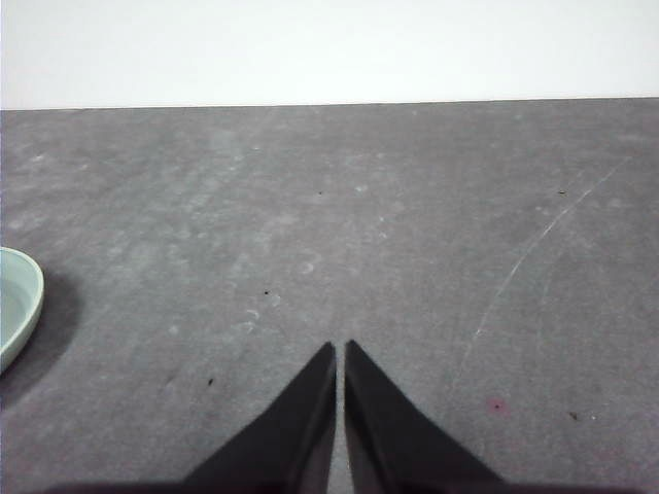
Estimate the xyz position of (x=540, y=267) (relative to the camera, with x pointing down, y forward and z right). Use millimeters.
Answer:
(16, 346, 150)

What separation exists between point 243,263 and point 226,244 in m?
0.04

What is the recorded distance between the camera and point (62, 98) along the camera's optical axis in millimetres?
731

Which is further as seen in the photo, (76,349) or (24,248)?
(24,248)

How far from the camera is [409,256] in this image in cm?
36.4

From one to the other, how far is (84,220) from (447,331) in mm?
348

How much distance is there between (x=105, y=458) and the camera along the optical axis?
23.0 centimetres

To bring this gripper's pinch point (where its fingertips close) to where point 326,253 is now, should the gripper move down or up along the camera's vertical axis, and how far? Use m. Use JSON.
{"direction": "up", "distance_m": 0.023}

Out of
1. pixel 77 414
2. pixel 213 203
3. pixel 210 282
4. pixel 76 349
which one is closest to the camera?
pixel 77 414

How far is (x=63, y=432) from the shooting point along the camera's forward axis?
243mm

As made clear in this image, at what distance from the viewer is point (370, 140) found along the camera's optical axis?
0.57 meters

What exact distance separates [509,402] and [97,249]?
13.31 inches

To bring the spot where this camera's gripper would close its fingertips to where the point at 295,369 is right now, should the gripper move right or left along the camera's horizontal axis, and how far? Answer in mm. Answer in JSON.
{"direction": "left", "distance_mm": 26}

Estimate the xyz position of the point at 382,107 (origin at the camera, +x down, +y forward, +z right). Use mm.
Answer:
(-203, 681, 66)

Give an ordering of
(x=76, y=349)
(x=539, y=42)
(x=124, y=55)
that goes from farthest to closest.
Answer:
1. (x=124, y=55)
2. (x=539, y=42)
3. (x=76, y=349)

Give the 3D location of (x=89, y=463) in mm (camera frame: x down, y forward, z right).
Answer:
(107, 228, -122)

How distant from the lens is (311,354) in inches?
11.13

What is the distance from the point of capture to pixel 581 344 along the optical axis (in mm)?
280

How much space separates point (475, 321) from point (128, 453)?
8.33 inches

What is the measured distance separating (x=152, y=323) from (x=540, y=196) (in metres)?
0.35

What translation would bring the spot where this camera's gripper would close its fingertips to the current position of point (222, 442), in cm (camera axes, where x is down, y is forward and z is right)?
(7.0, 11.2, -5.9)

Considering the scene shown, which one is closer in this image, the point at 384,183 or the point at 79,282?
the point at 79,282

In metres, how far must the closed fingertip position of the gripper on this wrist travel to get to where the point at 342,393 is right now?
0.14

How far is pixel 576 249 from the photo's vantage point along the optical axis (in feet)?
1.19

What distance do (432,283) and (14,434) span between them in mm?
266

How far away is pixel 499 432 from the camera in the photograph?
233mm

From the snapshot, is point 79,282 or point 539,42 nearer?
point 79,282
